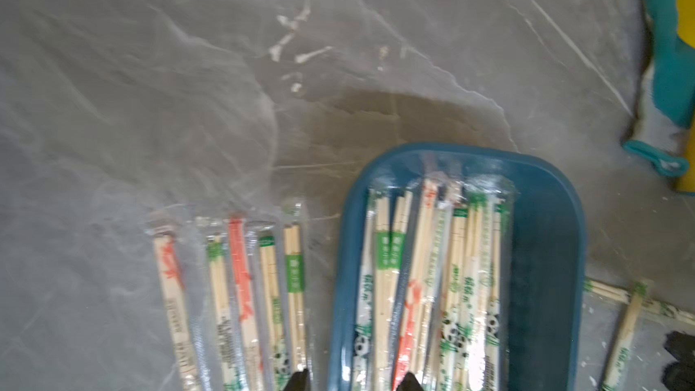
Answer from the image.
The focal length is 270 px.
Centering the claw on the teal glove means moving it 292 mm right and 47 mm up.
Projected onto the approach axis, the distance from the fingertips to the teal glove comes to 204 mm.
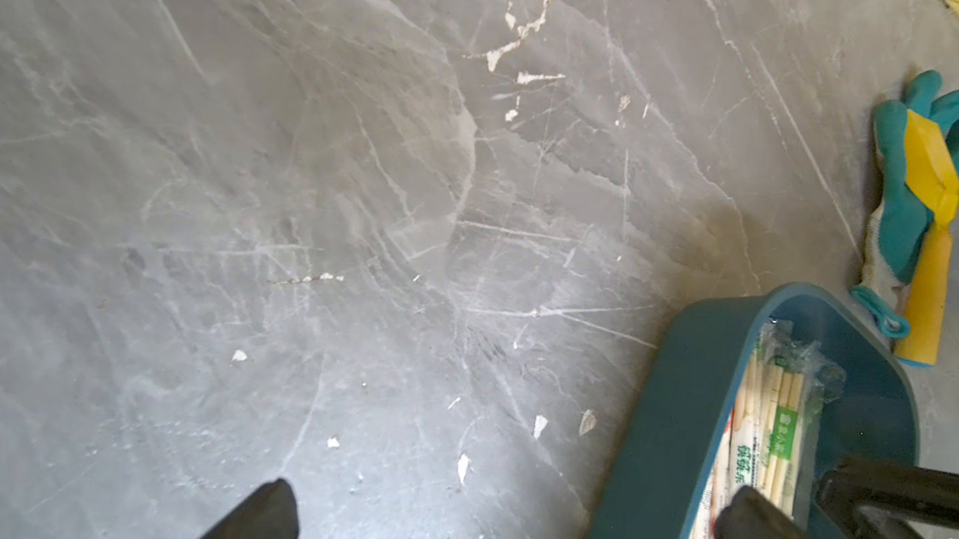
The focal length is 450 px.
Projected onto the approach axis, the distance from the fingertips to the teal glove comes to 266 mm.
